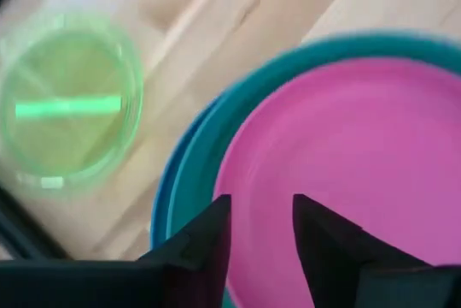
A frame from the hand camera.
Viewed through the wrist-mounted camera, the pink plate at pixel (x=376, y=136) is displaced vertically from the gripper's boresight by 0.7 cm up.
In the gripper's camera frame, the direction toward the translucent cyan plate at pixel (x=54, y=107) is up.
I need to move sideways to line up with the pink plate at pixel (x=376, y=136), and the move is 8.1 cm to the right.
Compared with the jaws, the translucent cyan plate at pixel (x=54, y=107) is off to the left.
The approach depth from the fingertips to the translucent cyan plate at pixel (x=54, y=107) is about 13.1 cm.
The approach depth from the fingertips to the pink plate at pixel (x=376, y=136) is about 7.7 cm.
